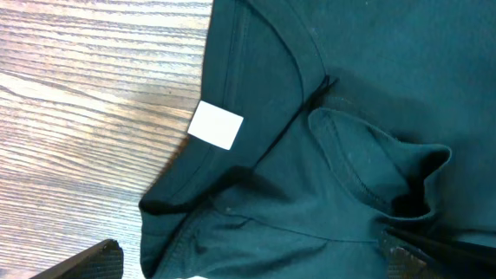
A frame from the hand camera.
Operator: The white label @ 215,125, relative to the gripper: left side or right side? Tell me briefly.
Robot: Should be left.
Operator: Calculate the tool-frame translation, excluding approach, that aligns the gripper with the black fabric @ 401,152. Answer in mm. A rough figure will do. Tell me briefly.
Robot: You'd move 122 mm to the right and 29 mm down.
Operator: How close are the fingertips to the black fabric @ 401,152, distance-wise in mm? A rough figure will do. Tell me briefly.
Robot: The black fabric is 191 mm away.
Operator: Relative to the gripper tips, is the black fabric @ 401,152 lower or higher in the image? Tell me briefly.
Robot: The black fabric @ 401,152 is higher in the image.
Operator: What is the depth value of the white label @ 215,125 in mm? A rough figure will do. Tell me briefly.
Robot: The white label @ 215,125 sits about 216 mm away.
